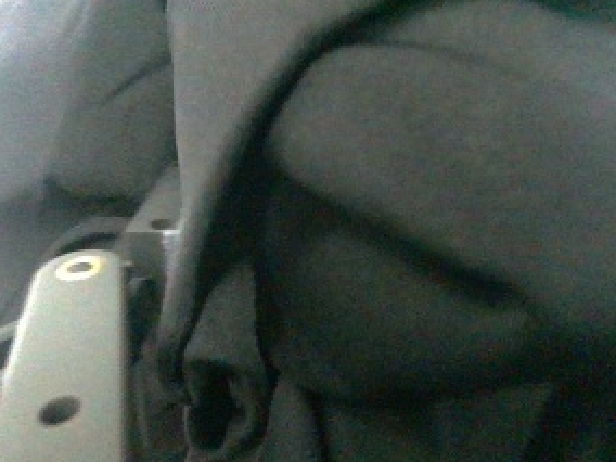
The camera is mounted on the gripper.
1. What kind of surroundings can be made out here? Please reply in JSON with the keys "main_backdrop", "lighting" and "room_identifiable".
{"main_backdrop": "dark grey folded fabric", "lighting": "dim", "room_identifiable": false}
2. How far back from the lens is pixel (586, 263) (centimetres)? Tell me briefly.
Looking through the camera, pixel (586, 263) is about 5.9 cm away.
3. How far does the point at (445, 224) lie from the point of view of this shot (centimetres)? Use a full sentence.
Looking through the camera, the point at (445, 224) is about 6.2 cm away.
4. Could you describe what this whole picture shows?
Dark grey fabric with deep folds fills most of this dim, blurry close-up. At the lower left is a pale grey piece with rounded corners and two round holes, one ringed in a yellowish colour, which looks like part of the gripper. Behind it are some darker parts and more greyish material that are hard to make out.
